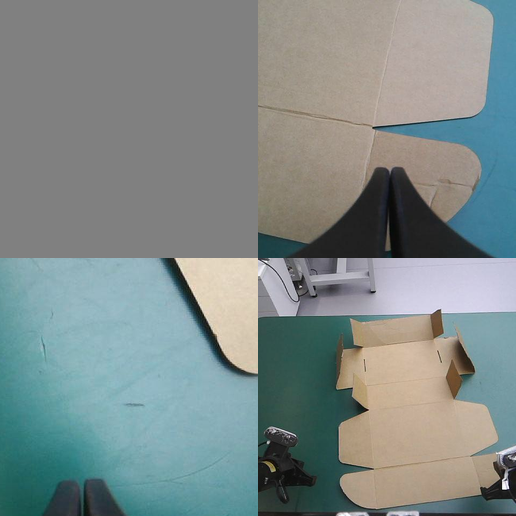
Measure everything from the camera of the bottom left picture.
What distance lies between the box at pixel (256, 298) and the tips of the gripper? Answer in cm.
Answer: 13.7
